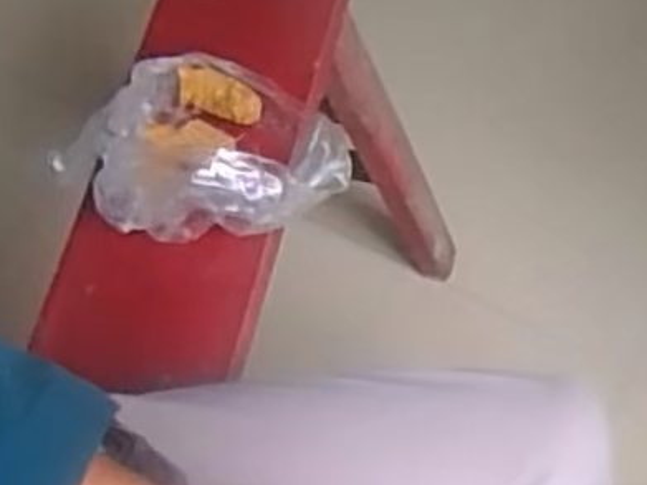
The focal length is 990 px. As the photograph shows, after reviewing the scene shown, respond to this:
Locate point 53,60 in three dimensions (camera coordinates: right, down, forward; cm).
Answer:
(-37.3, -25.1, 147.8)

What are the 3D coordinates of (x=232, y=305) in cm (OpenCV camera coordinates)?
(-5.7, 4.2, 65.0)

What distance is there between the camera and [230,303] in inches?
25.60

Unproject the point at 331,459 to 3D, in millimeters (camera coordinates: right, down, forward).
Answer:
(5, 115, 520)

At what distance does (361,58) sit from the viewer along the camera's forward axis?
827 millimetres

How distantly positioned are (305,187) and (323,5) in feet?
0.59

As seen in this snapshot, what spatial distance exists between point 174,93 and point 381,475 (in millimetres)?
316

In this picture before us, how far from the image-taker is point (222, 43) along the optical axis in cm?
74.7

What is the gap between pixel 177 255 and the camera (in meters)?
0.65

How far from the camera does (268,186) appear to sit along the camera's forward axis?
0.61 meters

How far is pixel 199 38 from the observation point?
753 mm

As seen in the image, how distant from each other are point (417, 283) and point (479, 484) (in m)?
0.61

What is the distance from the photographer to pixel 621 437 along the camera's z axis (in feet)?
3.32

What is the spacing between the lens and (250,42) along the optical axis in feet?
2.44

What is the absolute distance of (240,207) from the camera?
1.987 feet
